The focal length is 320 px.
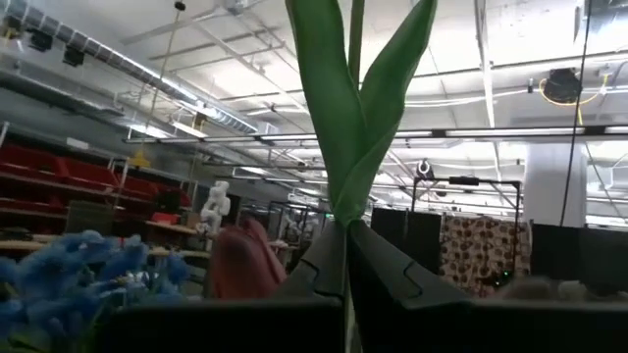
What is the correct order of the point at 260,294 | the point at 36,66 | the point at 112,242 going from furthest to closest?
1. the point at 36,66
2. the point at 112,242
3. the point at 260,294

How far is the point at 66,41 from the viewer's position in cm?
357.3

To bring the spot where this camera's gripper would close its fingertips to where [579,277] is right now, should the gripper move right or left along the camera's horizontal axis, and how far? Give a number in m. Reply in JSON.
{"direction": "right", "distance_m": 1.734}

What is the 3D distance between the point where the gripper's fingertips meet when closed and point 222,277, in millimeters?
76

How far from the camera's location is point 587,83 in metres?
3.160

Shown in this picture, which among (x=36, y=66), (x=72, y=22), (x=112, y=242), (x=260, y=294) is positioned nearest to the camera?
(x=260, y=294)

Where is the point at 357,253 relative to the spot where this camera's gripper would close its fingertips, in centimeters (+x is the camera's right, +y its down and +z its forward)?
(0.0, 0.1, -2.6)

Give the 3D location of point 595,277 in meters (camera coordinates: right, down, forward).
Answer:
(1.800, 0.638, 2.017)

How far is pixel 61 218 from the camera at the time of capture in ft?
10.385

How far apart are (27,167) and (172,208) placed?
1.551 m

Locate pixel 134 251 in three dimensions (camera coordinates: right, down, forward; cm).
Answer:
(-16.5, 6.7, 28.7)

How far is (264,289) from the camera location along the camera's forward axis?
0.504 feet

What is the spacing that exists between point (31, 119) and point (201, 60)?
2.448 metres

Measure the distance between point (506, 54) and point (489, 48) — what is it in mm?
255

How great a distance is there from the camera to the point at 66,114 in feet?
14.647

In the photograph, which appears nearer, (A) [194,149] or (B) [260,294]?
(B) [260,294]

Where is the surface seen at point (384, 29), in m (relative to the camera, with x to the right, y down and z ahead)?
(0.663, -1.436, 3.052)

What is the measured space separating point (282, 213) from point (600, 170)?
4254mm

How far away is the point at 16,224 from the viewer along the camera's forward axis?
9.412ft

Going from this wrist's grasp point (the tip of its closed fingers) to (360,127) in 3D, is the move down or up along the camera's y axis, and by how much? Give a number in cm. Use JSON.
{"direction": "up", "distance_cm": 3.5}

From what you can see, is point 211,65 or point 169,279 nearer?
point 169,279

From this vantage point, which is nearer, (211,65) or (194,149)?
(211,65)

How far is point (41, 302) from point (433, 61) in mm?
3689

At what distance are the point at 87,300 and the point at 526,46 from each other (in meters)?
3.689

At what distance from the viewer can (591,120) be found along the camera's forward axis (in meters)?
3.315

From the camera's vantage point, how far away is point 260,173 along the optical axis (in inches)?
211.52

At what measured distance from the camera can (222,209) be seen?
344.8 cm
